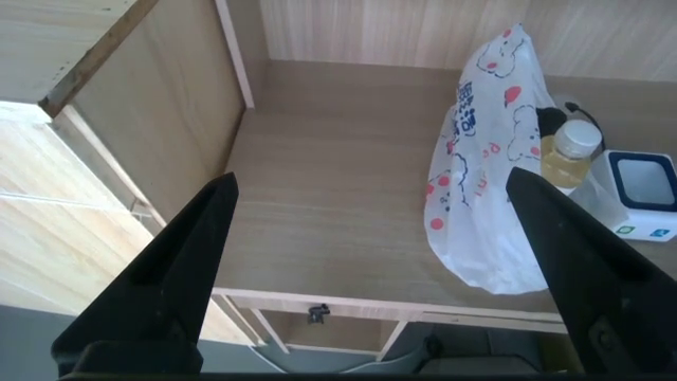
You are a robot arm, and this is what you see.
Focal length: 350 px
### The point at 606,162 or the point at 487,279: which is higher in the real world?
point at 606,162

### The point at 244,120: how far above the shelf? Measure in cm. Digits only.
0.0

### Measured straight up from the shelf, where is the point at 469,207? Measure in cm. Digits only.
6.2

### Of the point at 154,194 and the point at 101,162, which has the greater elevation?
point at 101,162

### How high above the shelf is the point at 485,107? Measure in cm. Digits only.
12.1

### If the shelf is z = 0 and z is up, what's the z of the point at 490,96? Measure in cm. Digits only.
12.7

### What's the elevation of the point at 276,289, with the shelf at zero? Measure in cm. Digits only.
0.0

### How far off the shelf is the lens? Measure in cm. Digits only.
43.4

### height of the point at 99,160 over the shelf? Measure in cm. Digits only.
18.0

